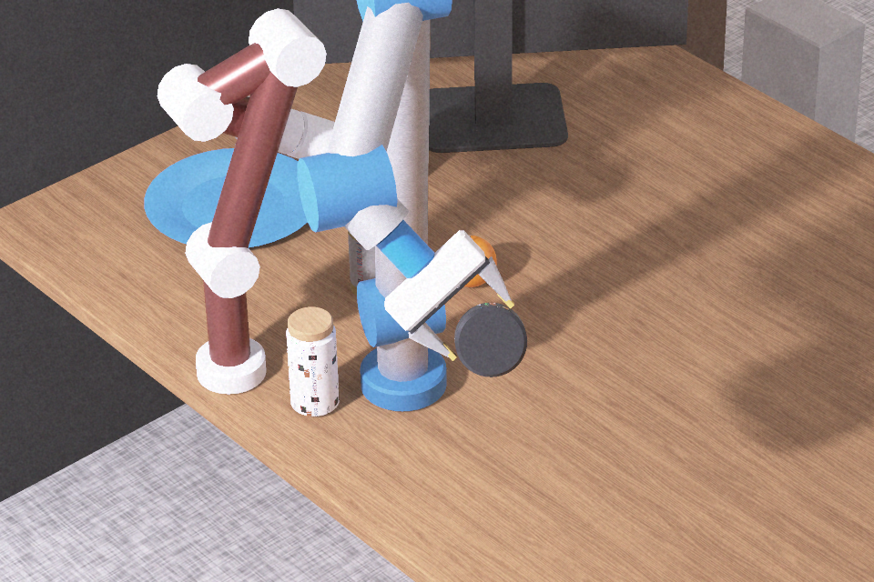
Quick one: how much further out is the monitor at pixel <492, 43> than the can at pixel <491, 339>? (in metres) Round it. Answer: 0.9
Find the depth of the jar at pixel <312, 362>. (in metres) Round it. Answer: 3.6
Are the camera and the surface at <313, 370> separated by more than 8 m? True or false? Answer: False.
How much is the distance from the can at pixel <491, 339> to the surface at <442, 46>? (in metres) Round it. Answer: 1.0
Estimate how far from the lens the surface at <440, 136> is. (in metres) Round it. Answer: 4.1
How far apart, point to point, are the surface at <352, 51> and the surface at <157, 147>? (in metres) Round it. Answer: 0.3
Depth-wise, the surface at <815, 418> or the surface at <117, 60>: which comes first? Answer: surface at <815, 418>
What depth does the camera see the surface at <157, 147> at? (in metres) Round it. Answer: 4.2
